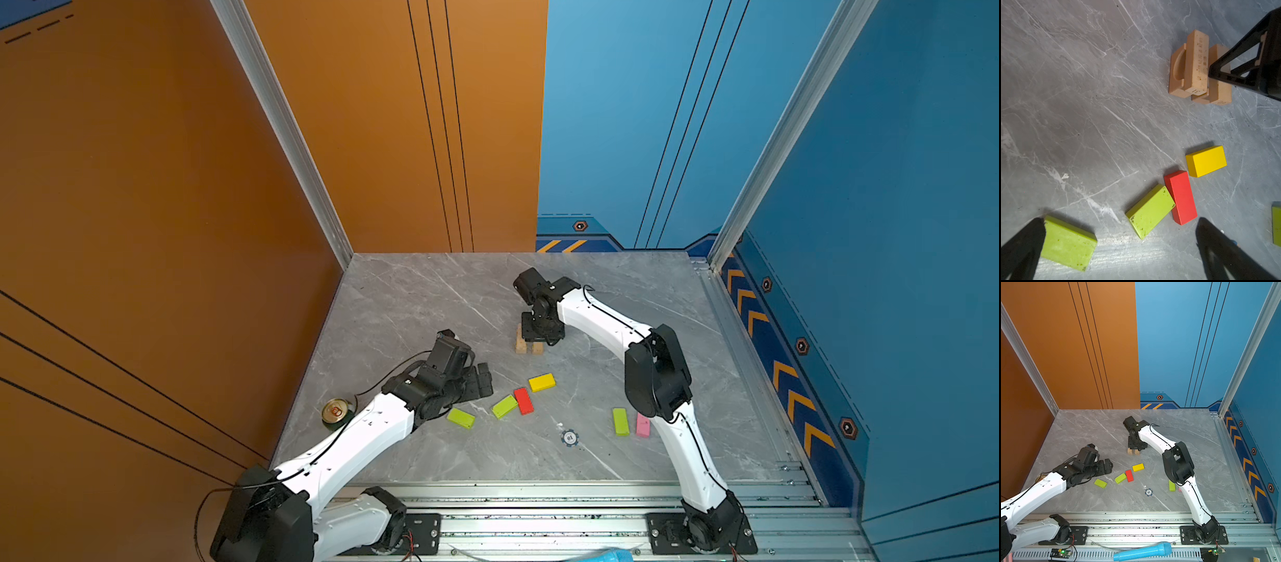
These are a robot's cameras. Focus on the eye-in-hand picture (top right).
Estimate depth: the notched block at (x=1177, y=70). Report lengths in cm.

23.7 centimetres.

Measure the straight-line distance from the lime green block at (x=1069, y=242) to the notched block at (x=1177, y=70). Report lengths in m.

0.245 metres.

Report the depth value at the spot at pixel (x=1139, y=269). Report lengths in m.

0.201 metres.

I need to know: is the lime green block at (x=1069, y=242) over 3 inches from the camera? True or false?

True.

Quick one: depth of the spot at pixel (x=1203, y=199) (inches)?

10.1 inches.

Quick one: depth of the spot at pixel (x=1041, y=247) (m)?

0.086 metres.

